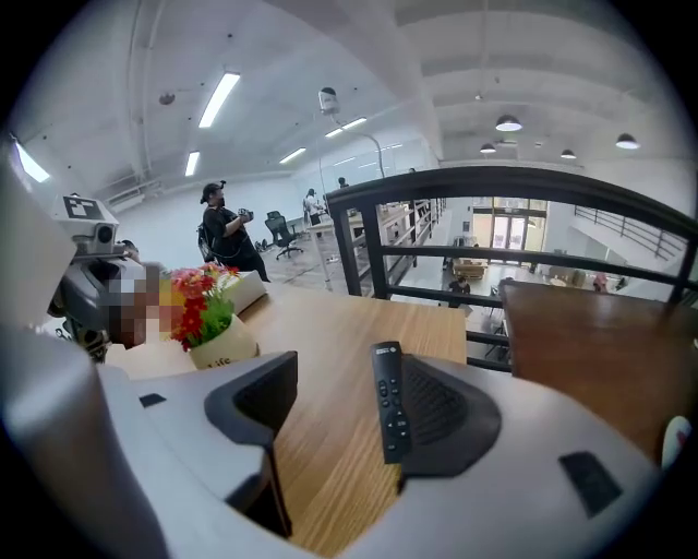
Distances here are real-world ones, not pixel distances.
how far away is the spot at <437, 341> from the spot at <343, 368>
15.8 centimetres.
The spot at <311, 360> — depth?
25.1 centimetres.
For the log: distance between the spot at <308, 273> and the spot at <397, 151>?
427.7 centimetres.
Need depth of the spot at <276, 307> from the camera.
41.6 centimetres.
Tell me the distance between the camera and the spot at <279, 238>.
413.5 centimetres.
Which is closer to the camera if you compare the spot at <343, 368> and the spot at <397, 151>?
The spot at <343, 368>.
camera to the spot at <437, 341> distance pls
23.9 centimetres.
